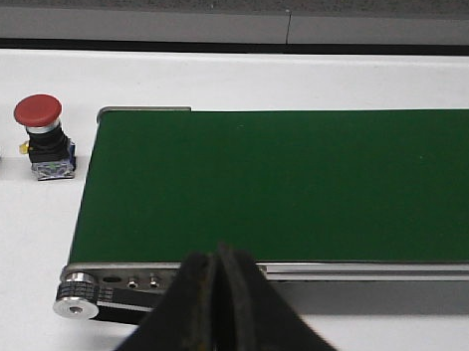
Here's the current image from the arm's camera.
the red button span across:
3.7 centimeters
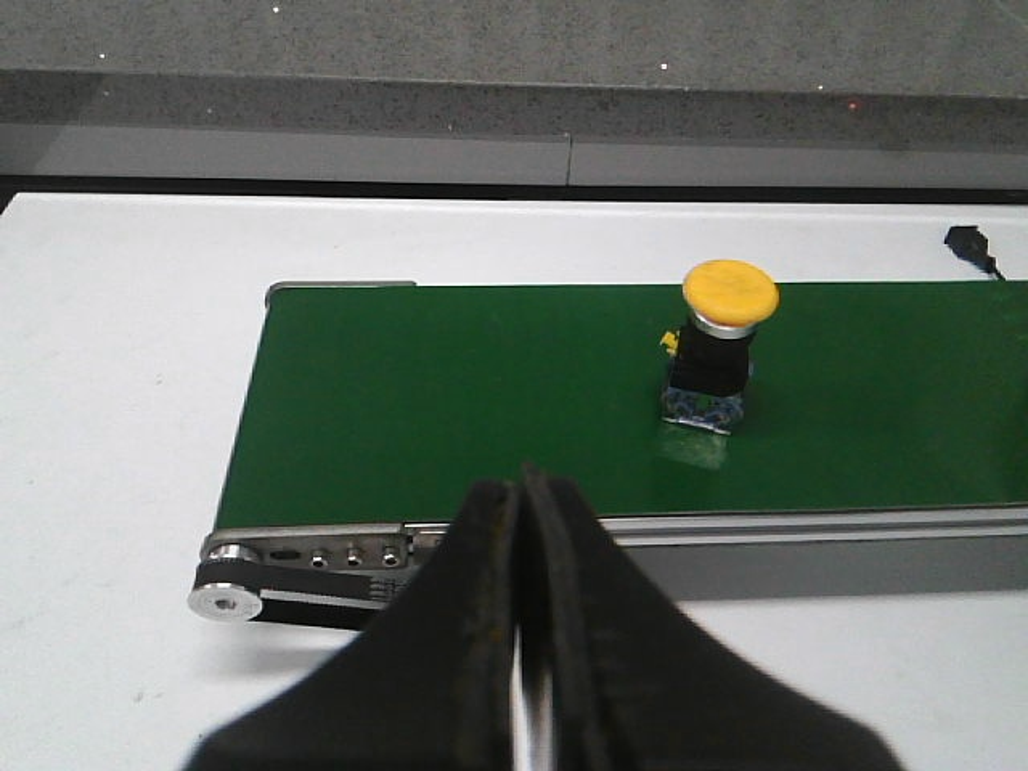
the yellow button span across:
3.9 centimeters
